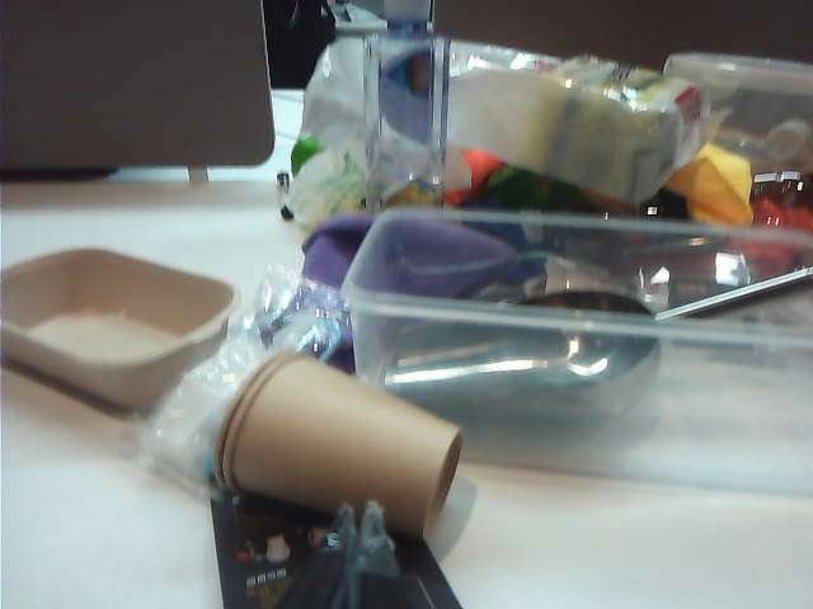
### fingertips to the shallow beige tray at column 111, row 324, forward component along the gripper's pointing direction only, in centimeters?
approx. 31.1 cm

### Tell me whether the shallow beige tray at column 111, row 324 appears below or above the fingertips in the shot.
above

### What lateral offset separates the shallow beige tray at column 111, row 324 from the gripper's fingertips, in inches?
8.9 in to the left

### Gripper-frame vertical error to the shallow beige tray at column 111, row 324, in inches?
5.7 in down

